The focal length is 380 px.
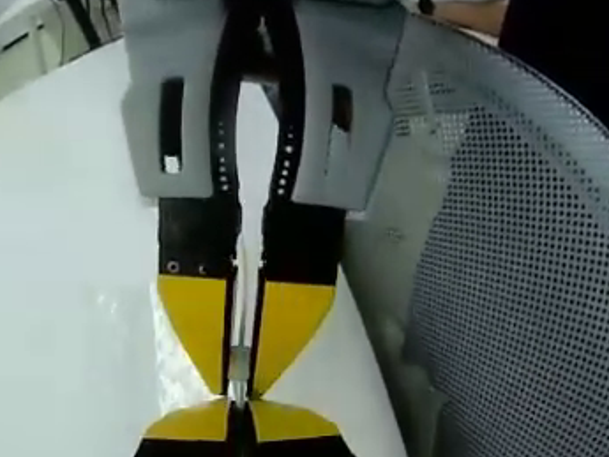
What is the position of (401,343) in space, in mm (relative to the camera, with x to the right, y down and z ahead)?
(74, 83, 261)

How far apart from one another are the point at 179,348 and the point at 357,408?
0.139m

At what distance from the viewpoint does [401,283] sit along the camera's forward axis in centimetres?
26.9

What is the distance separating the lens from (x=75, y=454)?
0.211 meters

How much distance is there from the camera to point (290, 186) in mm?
113

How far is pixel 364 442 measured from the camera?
0.702 feet

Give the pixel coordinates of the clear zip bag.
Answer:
(173, 337)

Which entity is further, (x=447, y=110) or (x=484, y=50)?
(x=447, y=110)

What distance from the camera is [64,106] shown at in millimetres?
492

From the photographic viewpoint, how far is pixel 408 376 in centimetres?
24.8

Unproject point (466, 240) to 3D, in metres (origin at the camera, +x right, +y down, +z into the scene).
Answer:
(0.103, 0.008, 0.219)

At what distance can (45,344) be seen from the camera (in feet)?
0.876

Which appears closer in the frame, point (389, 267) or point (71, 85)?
point (389, 267)

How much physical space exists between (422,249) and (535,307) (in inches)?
3.70

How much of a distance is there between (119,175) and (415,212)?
311mm

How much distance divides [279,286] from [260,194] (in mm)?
224

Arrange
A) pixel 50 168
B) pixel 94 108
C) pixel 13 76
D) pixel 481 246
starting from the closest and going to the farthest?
pixel 481 246 → pixel 50 168 → pixel 94 108 → pixel 13 76

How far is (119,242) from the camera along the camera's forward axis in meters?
0.324
